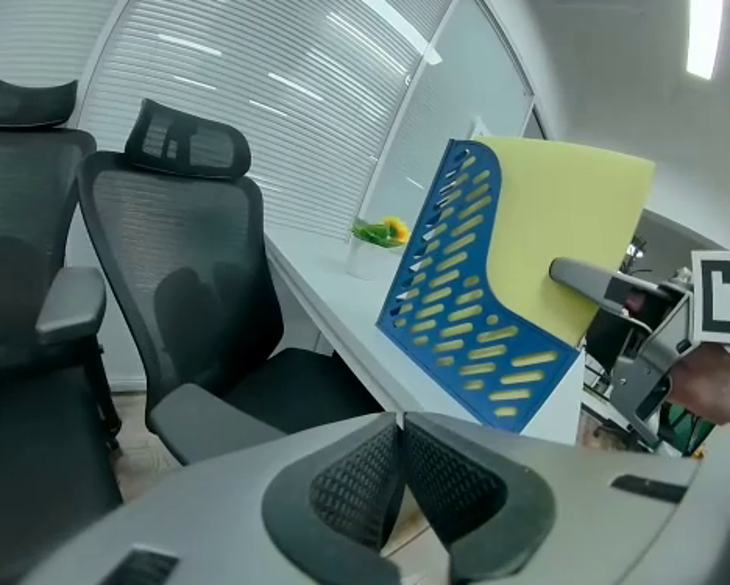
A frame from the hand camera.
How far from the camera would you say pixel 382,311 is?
371 mm.
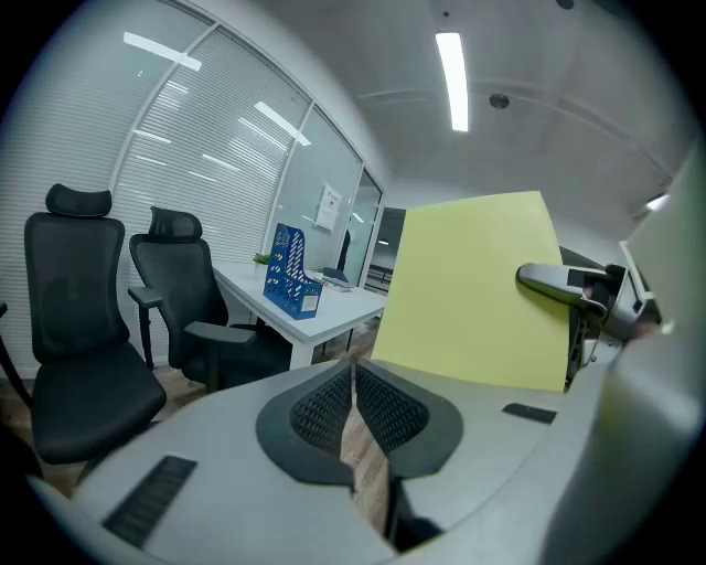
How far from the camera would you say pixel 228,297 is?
1068 mm.
